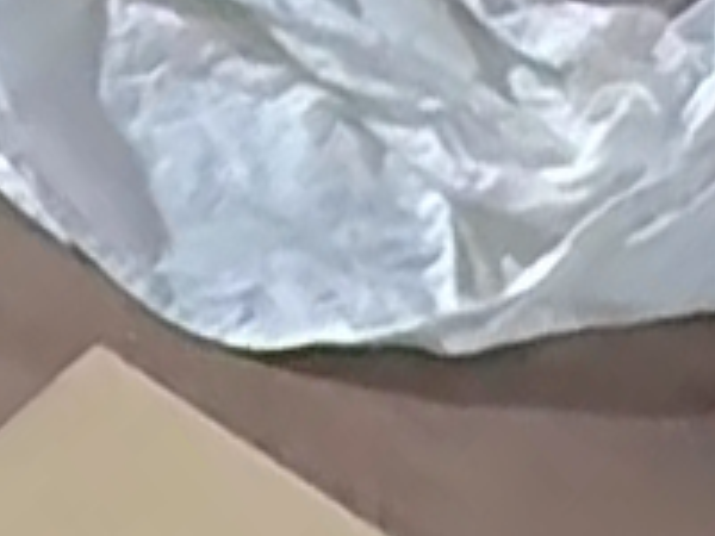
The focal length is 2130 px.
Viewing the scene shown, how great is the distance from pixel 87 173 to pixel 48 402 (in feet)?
0.463

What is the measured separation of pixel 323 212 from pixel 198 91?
0.200 feet

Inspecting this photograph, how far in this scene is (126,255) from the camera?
70.5 centimetres

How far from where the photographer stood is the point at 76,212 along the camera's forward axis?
27.62 inches

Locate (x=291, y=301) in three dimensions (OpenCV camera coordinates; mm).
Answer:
(-22, 11, 705)

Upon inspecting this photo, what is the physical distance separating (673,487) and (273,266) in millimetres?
149

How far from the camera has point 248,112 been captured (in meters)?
0.721

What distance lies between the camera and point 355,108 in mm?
721

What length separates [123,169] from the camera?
0.712m

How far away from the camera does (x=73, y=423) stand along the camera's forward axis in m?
0.569

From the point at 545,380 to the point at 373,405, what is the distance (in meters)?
0.056

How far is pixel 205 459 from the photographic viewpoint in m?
0.558

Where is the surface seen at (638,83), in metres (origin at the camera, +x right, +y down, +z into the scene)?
(0.091, -0.060, 0.693)

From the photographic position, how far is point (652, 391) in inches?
27.32

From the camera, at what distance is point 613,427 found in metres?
0.688

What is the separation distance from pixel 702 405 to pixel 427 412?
0.089 m

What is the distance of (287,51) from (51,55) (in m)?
0.080

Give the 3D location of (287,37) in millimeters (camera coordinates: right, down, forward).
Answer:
(-24, -78, 718)
